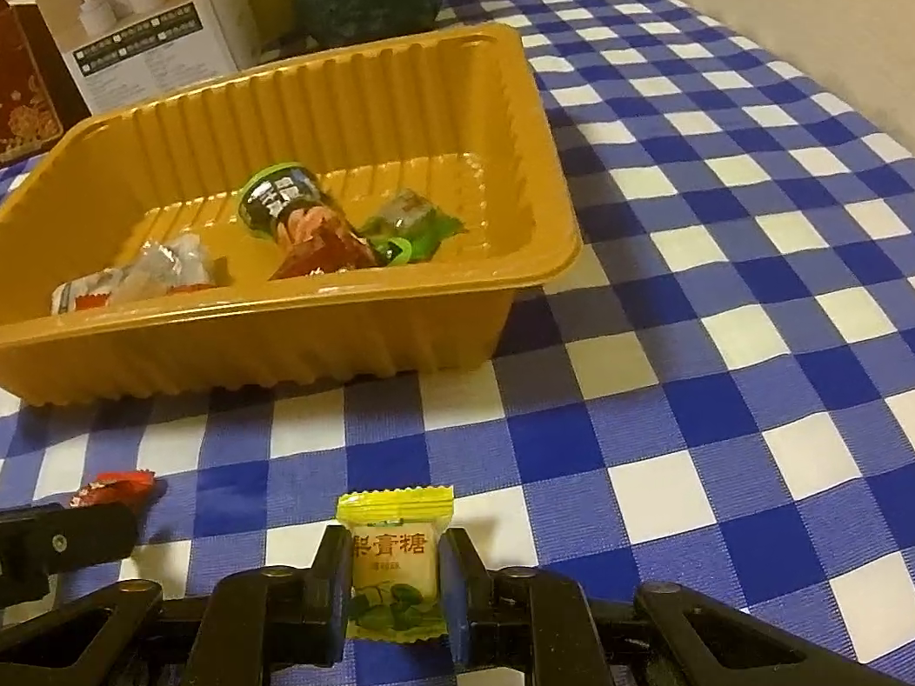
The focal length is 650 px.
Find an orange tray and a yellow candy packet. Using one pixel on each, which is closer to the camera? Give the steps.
Orange tray: at (437, 113), depth ~ 32.2 cm
Yellow candy packet: at (394, 525), depth ~ 13.7 cm
Comparison: 13.7 < 32.2
Closer to the camera: yellow candy packet
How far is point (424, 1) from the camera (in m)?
0.457
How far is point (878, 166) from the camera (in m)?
0.267
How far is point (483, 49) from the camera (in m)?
0.296
